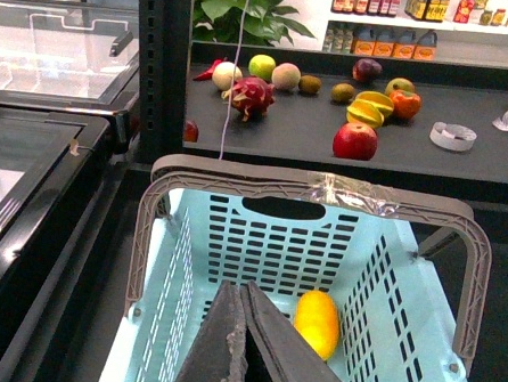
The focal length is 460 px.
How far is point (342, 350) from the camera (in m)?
0.587
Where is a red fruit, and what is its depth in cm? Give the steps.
Position in the image: (355, 139)
Edge pixels: (334, 138), (377, 143)
Apparent span = sqrt((377 - 334)^2 + (143 - 138)^2) = 43 px
Actual span: about 9.3 cm
Depth = focal length * actual span / apparent span = 460 * 9.3 / 43 = 99.5 cm
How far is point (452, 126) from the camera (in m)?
1.190
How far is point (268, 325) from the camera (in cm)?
7.9
